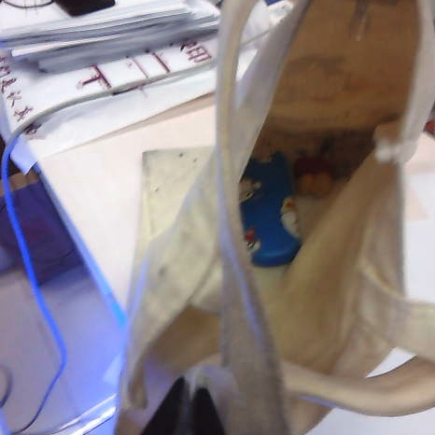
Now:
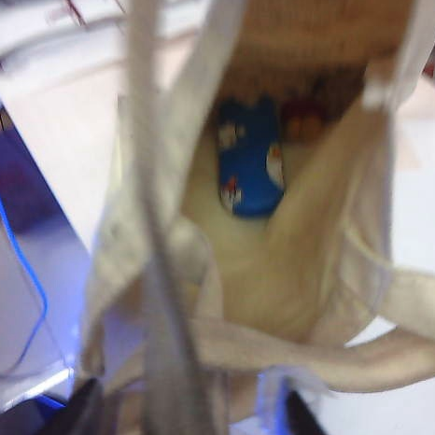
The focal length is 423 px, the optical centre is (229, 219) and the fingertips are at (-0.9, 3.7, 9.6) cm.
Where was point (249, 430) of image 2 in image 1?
out of view
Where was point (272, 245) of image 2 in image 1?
[291, 291]
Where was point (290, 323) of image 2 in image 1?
[313, 363]
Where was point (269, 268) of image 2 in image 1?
[289, 313]
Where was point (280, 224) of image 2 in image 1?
[298, 271]
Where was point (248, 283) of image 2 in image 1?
[271, 327]
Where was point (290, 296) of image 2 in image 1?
[311, 339]
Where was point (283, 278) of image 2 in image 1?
[302, 323]
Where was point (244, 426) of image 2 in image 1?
out of view
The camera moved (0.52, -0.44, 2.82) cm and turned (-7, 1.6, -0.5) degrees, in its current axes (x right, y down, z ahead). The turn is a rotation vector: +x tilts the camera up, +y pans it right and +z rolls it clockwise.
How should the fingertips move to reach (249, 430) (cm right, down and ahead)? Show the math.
Same point in image 1: out of view, so can't triangulate
Depth by eye ≈ 29.2 cm
Right of the camera = (x - centre x) * depth / focal length = (249 - 229) * 29.2 / 423 = 1.4 cm
Down from the camera = (y - centre y) * depth / focal length = (430 - 219) * 29.2 / 423 = 14.6 cm
From the fingertips = (right, down, depth) - fingertips = (1.4, 14.6, 29.2) - (-0.9, 3.7, 9.6) = (2.3, 10.9, 19.6) cm
Between the fingers? no
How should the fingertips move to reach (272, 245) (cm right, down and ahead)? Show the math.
Same point in image 1: (291, 291)
Lens distortion: small
With the camera's turn undone = (291, 291) rotated by (7, -1.6, 0.5) degrees = (278, 239)
Shift in x = 278 - 272 = 6 px, too small to triangulate
Depth by eye ≈ 35.4 cm
Right of the camera = (x - centre x) * depth / focal length = (272 - 229) * 35.4 / 423 = 3.6 cm
Down from the camera = (y - centre y) * depth / focal length = (245 - 219) * 35.4 / 423 = 2.2 cm
From the fingertips = (right, down, depth) - fingertips = (3.6, 2.2, 35.4) - (-0.9, 3.7, 9.6) = (4.5, -1.5, 25.8) cm
Between the fingers? no
